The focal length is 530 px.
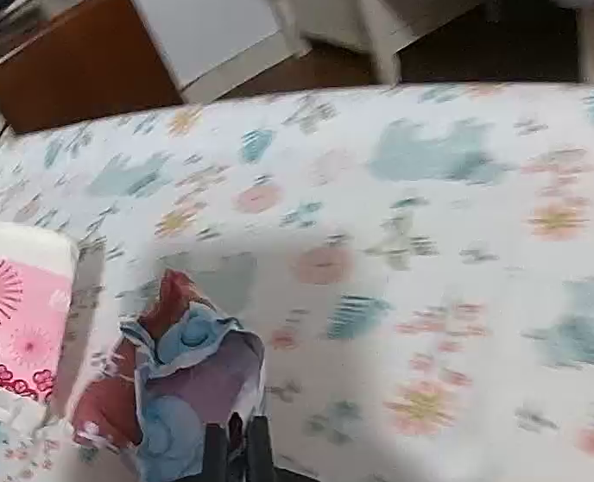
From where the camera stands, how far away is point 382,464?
15.2 centimetres

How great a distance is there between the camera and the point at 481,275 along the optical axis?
190 mm

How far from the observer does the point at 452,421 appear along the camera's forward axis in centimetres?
15.5

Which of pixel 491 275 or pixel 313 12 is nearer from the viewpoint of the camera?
pixel 491 275

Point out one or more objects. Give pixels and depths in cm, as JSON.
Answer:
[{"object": "crumpled wrapper", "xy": [180, 370], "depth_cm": 14.2}]

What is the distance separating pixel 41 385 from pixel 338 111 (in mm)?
192

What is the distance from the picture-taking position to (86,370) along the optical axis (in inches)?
8.34

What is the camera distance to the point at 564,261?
182mm

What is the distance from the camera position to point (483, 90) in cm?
24.6

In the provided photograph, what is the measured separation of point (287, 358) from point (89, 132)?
0.243m

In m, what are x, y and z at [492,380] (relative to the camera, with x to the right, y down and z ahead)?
(0.064, 0.043, 0.160)

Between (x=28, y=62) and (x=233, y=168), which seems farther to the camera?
(x=28, y=62)

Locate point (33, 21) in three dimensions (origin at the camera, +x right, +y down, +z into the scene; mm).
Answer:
(-284, -255, 506)

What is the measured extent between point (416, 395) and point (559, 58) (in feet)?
3.900

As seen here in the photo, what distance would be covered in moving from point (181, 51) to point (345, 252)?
4.048ft

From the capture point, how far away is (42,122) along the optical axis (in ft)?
1.600

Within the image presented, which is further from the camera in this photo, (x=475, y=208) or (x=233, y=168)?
(x=233, y=168)

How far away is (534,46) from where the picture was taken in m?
1.144
